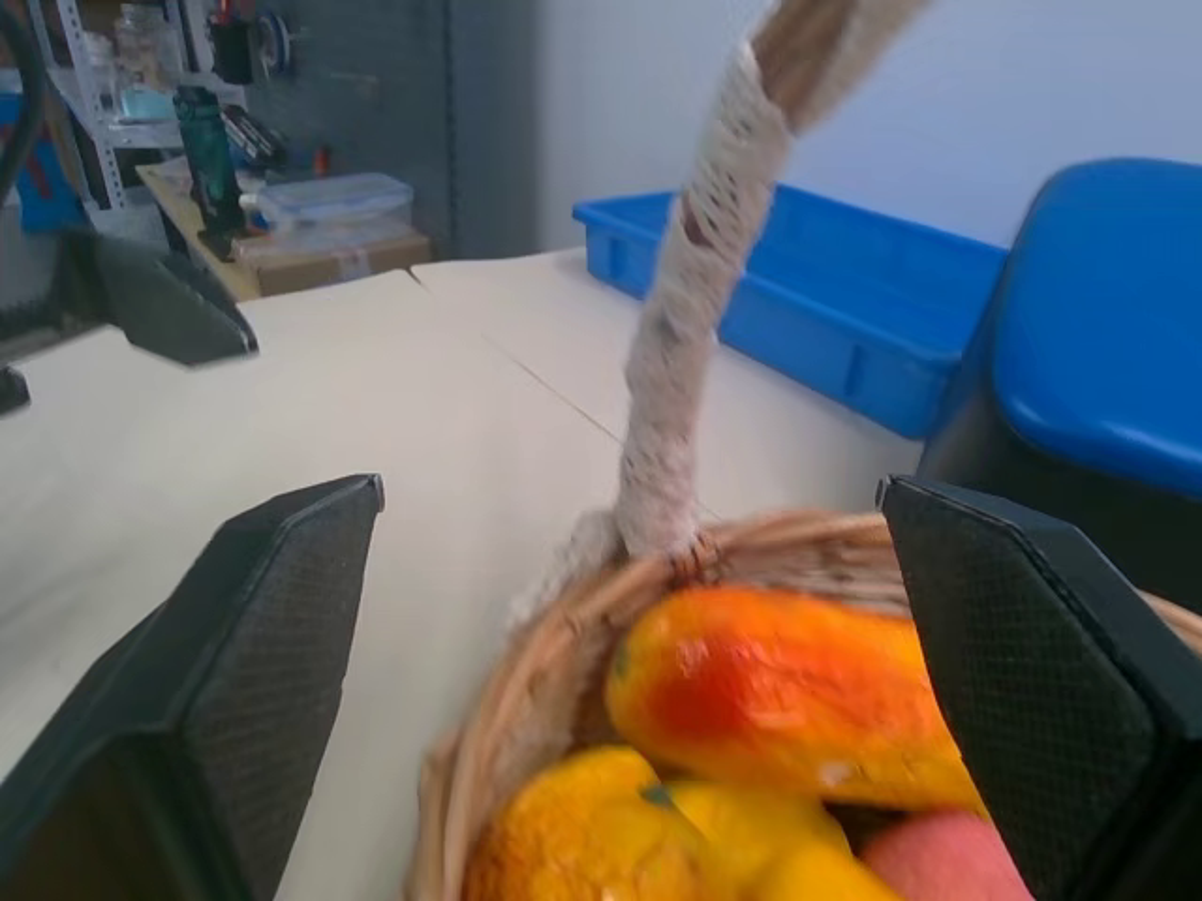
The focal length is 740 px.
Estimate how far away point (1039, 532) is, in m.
0.073
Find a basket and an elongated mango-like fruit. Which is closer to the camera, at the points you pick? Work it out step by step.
Basket: pixel (631, 552), depth ≈ 19.8 cm
Elongated mango-like fruit: pixel (748, 686), depth ≈ 17.6 cm
Comparison: 17.6 < 19.8
Closer: elongated mango-like fruit
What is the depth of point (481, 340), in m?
0.536
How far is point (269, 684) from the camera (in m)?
0.066
